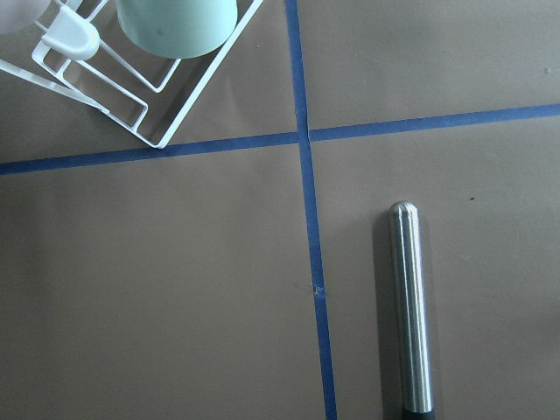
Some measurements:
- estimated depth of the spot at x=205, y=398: 36.4 centimetres
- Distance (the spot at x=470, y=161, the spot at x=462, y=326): 14.3 centimetres
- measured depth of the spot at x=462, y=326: 35.2 centimetres
